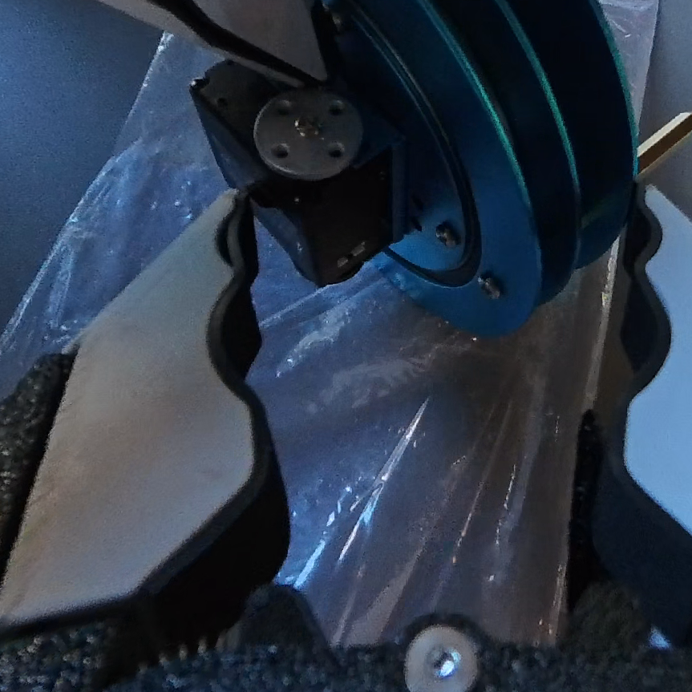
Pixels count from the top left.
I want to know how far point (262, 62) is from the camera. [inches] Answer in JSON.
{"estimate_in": 4.6}
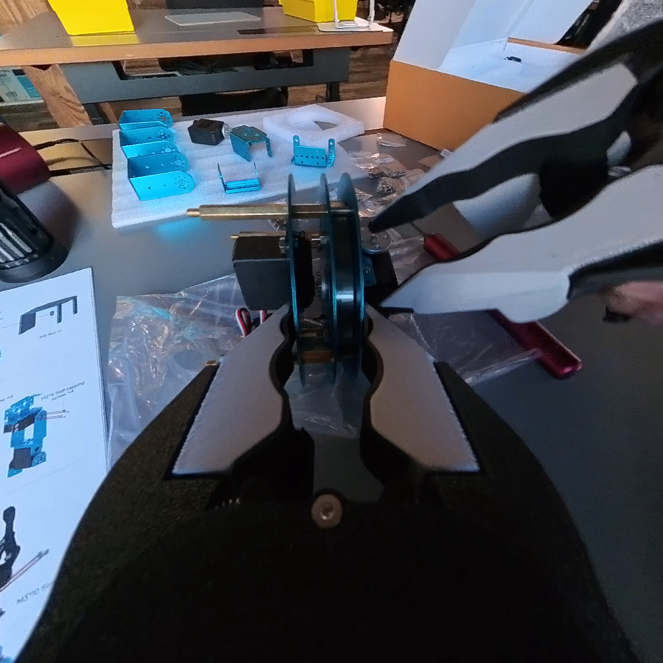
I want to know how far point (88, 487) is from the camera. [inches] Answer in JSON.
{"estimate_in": 6.2}
